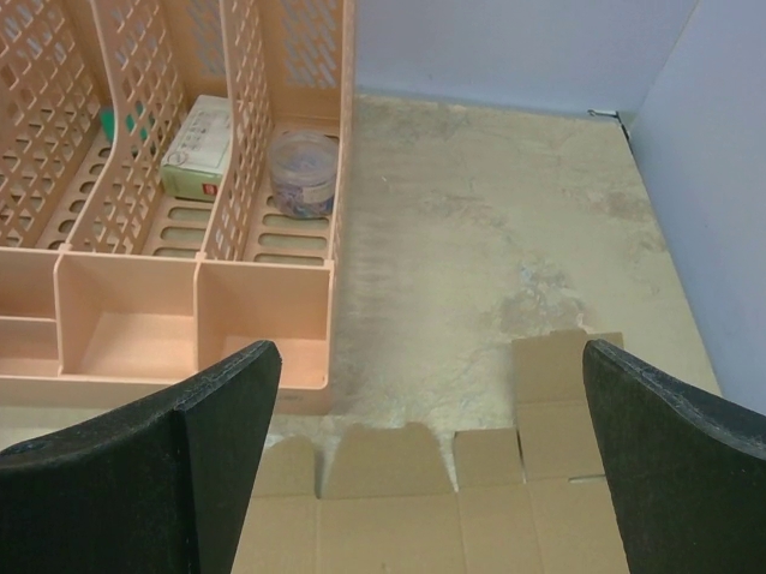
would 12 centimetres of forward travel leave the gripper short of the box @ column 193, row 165 yes
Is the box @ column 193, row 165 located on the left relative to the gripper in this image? yes
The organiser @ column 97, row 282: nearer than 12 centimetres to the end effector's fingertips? no
